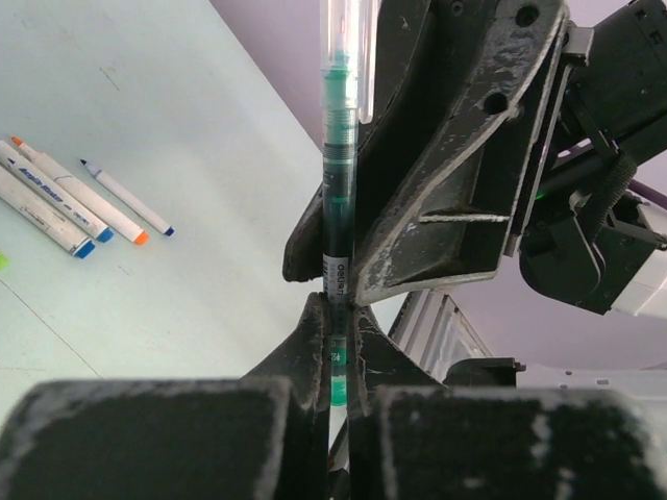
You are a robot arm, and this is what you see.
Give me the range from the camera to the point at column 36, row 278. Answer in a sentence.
Relative to the camera, the point at column 36, row 278 sits at a depth of 29.4 cm.
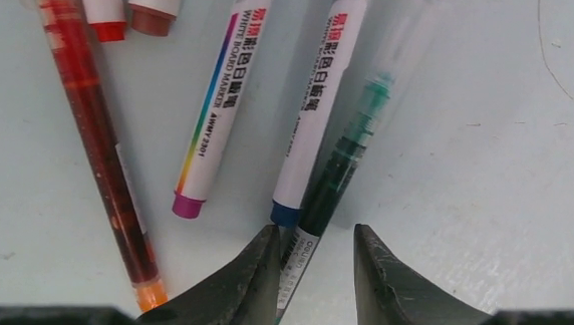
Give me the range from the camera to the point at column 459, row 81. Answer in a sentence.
Relative to the camera, the point at column 459, row 81 sits at a depth of 14.5 cm.
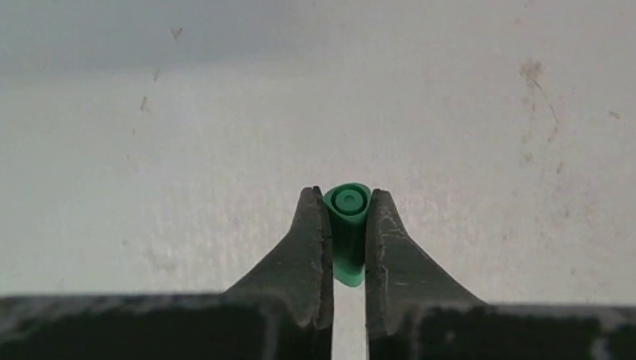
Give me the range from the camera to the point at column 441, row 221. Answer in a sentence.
Relative to the camera, the point at column 441, row 221 sits at a depth of 23.7 cm.
